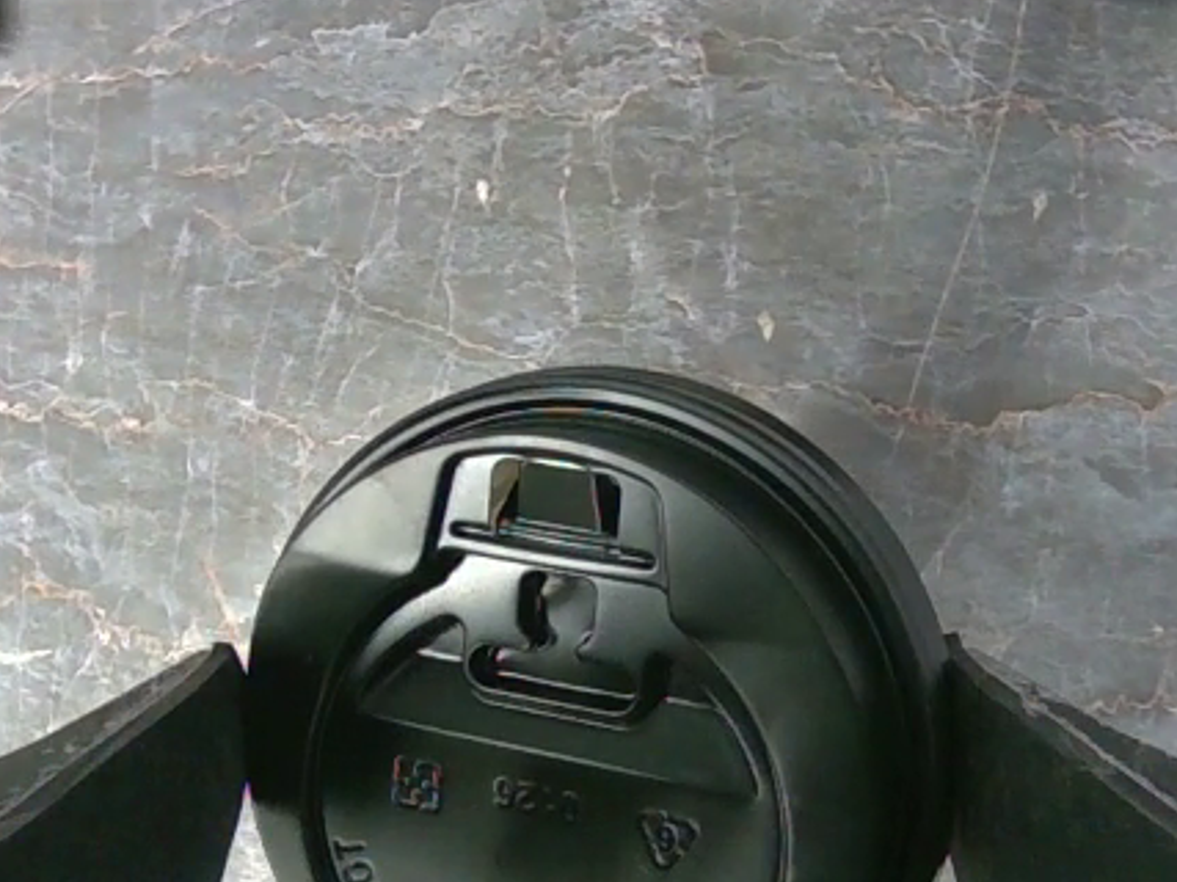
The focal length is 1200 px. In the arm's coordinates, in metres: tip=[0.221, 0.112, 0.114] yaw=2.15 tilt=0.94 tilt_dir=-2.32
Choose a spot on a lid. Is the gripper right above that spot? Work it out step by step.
Lid: pixel (599, 770)
Where the gripper would land: (585, 672)
Offset right in the picture ≈ 0.006 m
Offset up in the picture ≈ -0.010 m
Picture right, in the arm's axes = (cos(yaw), sin(yaw)) = (cos(2.15), sin(2.15)) = (-0.547, 0.837)
Picture up, in the arm's axes = (-sin(yaw), cos(yaw)) = (-0.837, -0.547)
Move = offset right × picture right + offset up × picture up = 0.006 × (-0.547, 0.837) + (-0.010) × (-0.837, -0.547) = (0.005, 0.010) m
Goal = tip + move = (0.221, 0.112) + (0.005, 0.010) = (0.226, 0.122) m
Length of the move = √(0.005² + 0.010²) = 0.011 m
Lined up (within 0.02 m)? 0.011 < 0.02, so yes
